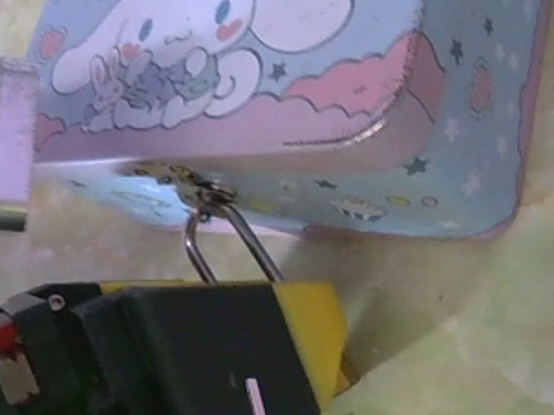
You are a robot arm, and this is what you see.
In the actual world, the point at (147, 117) is how far from the point at (280, 218)? Answer in a sentence.
A straight line from the point at (147, 117) to the point at (280, 218) would be 2.2 inches long.
the point at (481, 414) further than 12 inches from cam
Answer yes or no.
No
distance camera the point at (543, 79)
Answer in a sentence.
Along the camera's viewing axis, the point at (543, 79) is 8.6 inches out.
Between the point at (414, 57) and the point at (280, 218), which is nearer the lens? Answer in a sentence.
Of the two, the point at (280, 218) and the point at (414, 57), the one nearest the camera is the point at (414, 57).
From the camera, how far is the point at (494, 282)? Answer in a sentence.
Seen from the camera, the point at (494, 282) lies at a depth of 8.1 inches.
Kindly provide the distance between the point at (414, 57) and the point at (481, 414). Answer in a sentence.
The straight-line distance between the point at (414, 57) and the point at (481, 414) is 3.9 inches.
Tell me how far into the scene the point at (355, 331) sits, measured from the camera. Answer in a sentence.
Relative to the camera, the point at (355, 331) sits at a depth of 8.9 inches.
